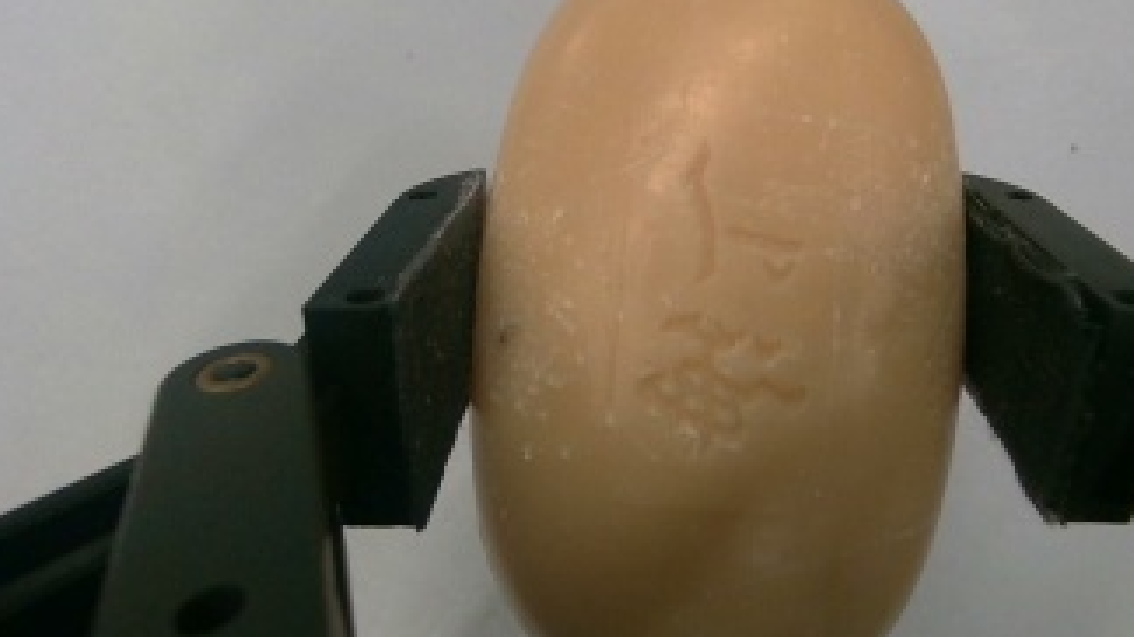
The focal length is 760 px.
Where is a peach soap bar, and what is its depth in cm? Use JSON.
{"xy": [719, 334], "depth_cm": 7.5}
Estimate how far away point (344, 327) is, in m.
0.069
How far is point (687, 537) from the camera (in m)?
0.075
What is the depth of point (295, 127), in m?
0.167
